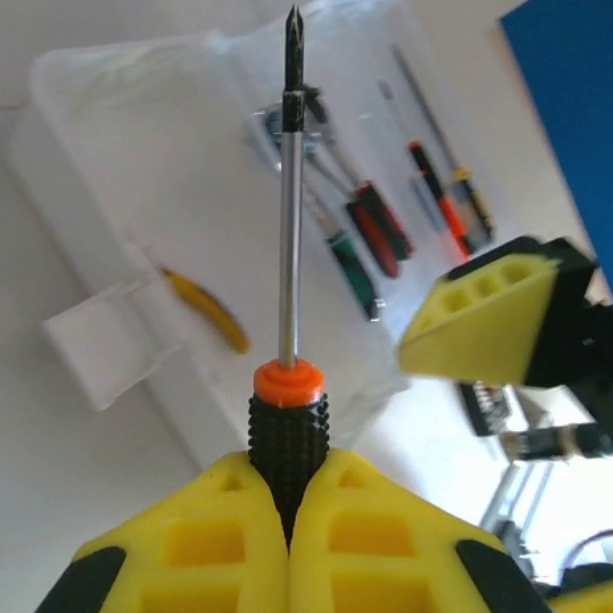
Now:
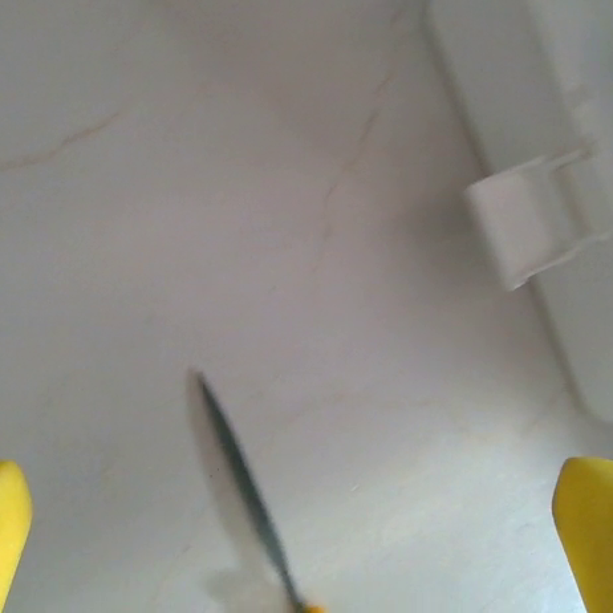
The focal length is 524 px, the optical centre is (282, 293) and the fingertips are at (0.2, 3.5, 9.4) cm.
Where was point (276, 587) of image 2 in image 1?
out of view
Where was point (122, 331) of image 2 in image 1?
out of view
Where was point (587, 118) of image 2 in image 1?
[137, 255]
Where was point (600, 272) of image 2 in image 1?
[183, 376]
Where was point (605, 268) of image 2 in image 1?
[185, 373]
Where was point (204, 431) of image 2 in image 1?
out of view
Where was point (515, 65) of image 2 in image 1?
[78, 207]
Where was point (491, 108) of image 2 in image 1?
[74, 239]
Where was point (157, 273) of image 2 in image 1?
out of view
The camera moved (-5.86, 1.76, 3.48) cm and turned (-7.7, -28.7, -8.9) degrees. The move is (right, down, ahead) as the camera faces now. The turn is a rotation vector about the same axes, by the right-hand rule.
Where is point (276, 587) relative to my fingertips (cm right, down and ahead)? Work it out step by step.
Match in image 1: out of view, so can't triangulate
Depth by eye ≈ 22.7 cm
Right of the camera ≈ -0.2 cm
Down from the camera ≈ 12.9 cm
From the fingertips = (right, down, depth) - fingertips = (-0.2, 12.9, 22.7) - (0.2, 3.5, 9.4) = (-0.4, 9.4, 13.3) cm
Between the fingers? no
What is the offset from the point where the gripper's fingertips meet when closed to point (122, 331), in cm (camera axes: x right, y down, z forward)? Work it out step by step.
Match in image 1: out of view, so can't triangulate
Depth by eye ≈ 21.6 cm
Right of the camera = (x - centre x) × depth / focal length = (122 - 282) × 21.6 / 524 = -6.6 cm
Down from the camera = (y - centre y) × depth / focal length = (331 - 293) × 21.6 / 524 = 1.6 cm
From the fingertips = (right, down, depth) - fingertips = (-6.6, 1.6, 21.6) - (0.2, 3.5, 9.4) = (-6.8, -1.9, 12.2) cm
Between the fingers? no
